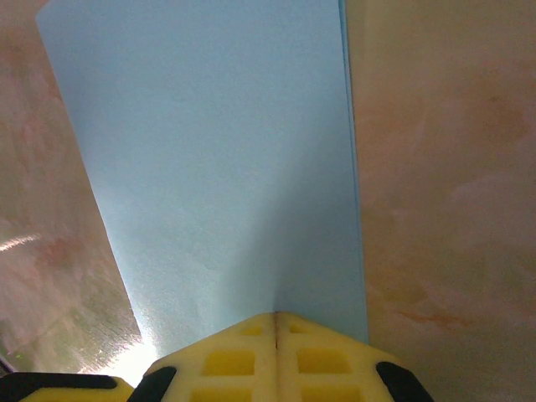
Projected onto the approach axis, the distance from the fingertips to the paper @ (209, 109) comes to 0.7 in.
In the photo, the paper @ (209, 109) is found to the left of the gripper.
